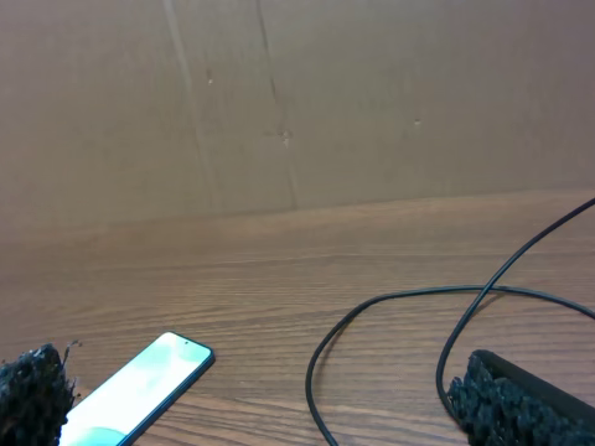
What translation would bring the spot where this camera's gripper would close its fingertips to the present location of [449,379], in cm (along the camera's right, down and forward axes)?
(12.2, 8.5, 21.9)

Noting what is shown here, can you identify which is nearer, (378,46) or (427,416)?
(427,416)

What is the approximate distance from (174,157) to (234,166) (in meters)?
0.111

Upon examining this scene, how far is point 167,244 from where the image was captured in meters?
0.635

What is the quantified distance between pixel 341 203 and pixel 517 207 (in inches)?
9.55

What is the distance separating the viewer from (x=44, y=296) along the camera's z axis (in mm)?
547

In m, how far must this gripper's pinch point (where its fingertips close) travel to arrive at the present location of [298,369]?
0.271

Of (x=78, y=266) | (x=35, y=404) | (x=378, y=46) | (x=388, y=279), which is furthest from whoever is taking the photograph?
(x=78, y=266)

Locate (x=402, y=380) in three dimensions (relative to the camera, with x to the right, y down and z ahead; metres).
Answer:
(0.082, 0.124, 0.320)

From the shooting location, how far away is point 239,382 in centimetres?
34.7

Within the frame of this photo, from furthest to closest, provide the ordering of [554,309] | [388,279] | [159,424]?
[388,279]
[554,309]
[159,424]

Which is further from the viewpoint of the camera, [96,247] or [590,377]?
[96,247]

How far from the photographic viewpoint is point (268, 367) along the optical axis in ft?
1.170

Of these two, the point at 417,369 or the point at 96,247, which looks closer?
the point at 417,369

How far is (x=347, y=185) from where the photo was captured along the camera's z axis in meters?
0.634

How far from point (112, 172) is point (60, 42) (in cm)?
22.8

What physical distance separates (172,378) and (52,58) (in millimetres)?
596

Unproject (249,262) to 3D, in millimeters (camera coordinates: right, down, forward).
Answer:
(-65, 52, 537)

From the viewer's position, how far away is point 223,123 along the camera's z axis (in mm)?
635

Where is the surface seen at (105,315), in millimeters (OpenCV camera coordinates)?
(-234, 113, 476)

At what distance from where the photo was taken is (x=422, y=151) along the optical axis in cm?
58.9

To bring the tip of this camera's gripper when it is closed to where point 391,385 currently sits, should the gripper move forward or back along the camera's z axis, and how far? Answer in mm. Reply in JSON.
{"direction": "forward", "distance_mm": 223}

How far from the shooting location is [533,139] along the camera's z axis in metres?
0.551

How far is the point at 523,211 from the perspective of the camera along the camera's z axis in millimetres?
527

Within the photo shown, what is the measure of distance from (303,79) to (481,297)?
0.378 meters

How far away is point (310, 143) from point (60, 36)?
449mm

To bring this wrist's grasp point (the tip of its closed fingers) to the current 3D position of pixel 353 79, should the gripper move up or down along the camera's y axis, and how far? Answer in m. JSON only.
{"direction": "up", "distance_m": 0.236}
